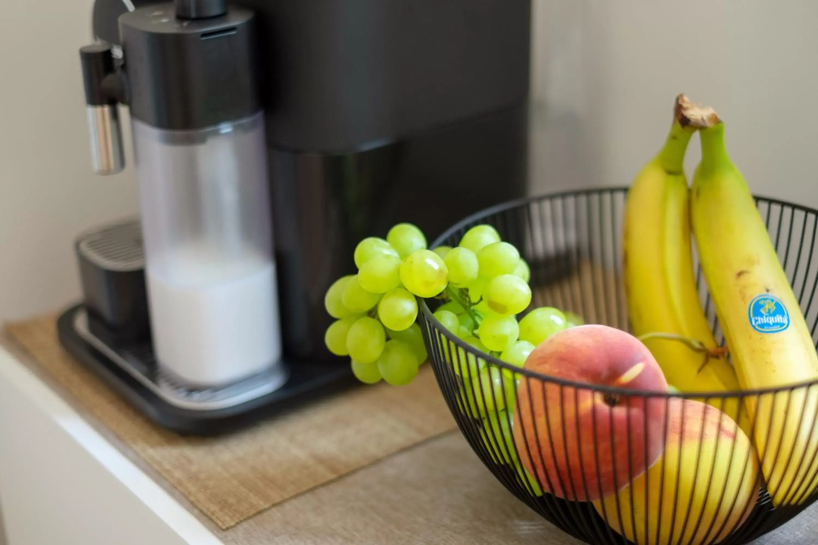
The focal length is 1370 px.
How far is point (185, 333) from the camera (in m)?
0.751
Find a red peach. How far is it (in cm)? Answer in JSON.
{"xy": [589, 417], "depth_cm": 57.8}
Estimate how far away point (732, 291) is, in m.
0.665
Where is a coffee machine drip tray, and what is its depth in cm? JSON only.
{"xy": [192, 400], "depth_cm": 75.4}
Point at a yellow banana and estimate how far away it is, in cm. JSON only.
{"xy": [671, 274], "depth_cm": 70.5}
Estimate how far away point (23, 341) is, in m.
0.856
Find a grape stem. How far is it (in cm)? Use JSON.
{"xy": [689, 345], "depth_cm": 68.8}
